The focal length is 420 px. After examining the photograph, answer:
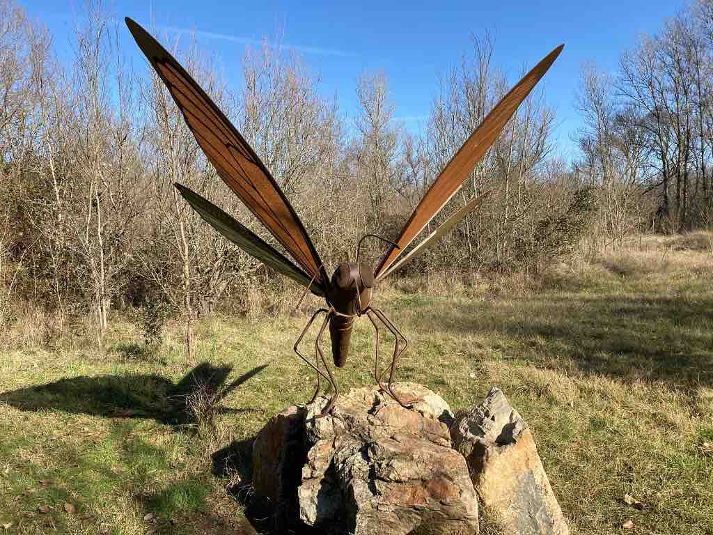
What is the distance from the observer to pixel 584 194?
42.7 ft

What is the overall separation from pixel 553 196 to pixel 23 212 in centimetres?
1478

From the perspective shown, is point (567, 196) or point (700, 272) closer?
point (700, 272)

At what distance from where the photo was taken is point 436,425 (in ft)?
9.20

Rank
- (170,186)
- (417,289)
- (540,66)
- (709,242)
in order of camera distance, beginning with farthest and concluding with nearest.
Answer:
(709,242) > (417,289) > (170,186) > (540,66)

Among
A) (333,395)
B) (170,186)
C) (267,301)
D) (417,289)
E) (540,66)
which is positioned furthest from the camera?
(417,289)

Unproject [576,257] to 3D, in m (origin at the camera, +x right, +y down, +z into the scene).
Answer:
(6.76, -0.31, 12.99)

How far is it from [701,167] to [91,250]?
88.6 ft

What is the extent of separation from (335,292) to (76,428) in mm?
3429

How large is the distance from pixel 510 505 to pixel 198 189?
252 inches

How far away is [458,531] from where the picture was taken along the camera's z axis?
2.22 m

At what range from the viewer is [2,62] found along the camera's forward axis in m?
7.14

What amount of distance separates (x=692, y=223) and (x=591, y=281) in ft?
49.8

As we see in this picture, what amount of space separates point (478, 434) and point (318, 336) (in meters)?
1.26

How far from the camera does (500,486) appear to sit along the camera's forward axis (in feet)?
8.29

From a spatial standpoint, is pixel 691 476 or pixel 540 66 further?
pixel 691 476

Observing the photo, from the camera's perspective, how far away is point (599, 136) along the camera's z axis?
1777 cm

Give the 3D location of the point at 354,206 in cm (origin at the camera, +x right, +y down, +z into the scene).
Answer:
(-6, -201, 1395)

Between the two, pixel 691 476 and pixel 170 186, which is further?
pixel 170 186

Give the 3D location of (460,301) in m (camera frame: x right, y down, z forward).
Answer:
(2.44, 0.81, 9.93)

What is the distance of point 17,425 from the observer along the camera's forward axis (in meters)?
4.03

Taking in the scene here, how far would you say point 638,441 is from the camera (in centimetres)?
374

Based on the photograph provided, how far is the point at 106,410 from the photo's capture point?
4551mm
